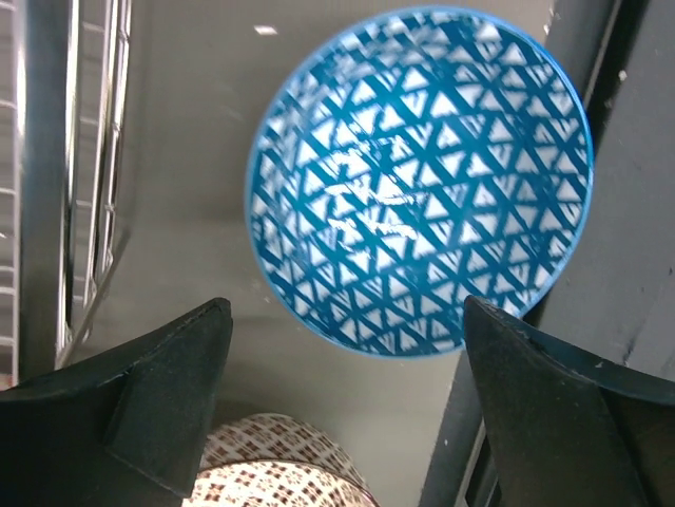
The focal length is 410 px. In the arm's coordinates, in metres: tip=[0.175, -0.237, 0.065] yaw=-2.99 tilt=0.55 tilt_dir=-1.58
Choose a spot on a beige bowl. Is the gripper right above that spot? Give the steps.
Beige bowl: pixel (276, 465)
Going straight down, the gripper lands at: (341, 284)
Offset right in the image ≈ -0.029 m
Offset up in the image ≈ -0.065 m
Image right, in the arm's axes = (cos(yaw), sin(yaw)) = (cos(-2.99), sin(-2.99)) = (-0.989, -0.151)
Image up, in the arm's axes = (-sin(yaw), cos(yaw)) = (0.151, -0.989)
Move = offset right × image right + offset up × image up = -0.029 × (-0.989, -0.151) + (-0.065) × (0.151, -0.989) = (0.019, 0.069) m
Target = tip + move = (0.175, -0.237) + (0.019, 0.069) = (0.194, -0.168) m
Distance to move = √(0.019² + 0.069²) = 0.072 m
Lined up (within 0.02 m)? 0.072 ≥ 0.02, so no
